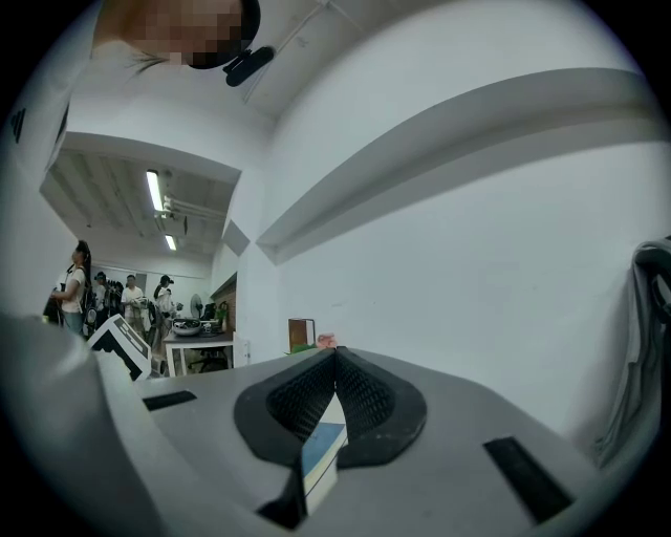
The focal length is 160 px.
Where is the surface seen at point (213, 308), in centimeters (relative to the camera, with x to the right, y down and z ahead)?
(-314.9, 101.5, 339.2)

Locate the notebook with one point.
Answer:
[320, 451]

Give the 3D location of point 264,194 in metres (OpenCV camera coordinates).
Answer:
(-0.509, -0.525, 1.005)

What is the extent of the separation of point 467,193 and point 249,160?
1.566 metres

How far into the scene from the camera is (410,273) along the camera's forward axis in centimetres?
43.4

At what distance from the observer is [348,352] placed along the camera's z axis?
0.318ft

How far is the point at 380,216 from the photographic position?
527 millimetres

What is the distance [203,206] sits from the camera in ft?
8.591

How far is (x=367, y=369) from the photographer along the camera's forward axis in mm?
76

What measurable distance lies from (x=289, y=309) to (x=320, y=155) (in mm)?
780

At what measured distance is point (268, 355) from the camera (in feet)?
2.896

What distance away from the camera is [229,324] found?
2.015 m

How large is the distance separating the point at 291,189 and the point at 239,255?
2.692 ft

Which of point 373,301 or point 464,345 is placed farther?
point 373,301

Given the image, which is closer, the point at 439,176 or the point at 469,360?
the point at 469,360

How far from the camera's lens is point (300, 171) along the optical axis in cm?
65.9

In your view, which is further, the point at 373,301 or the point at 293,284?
the point at 293,284

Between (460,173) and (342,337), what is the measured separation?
0.671m
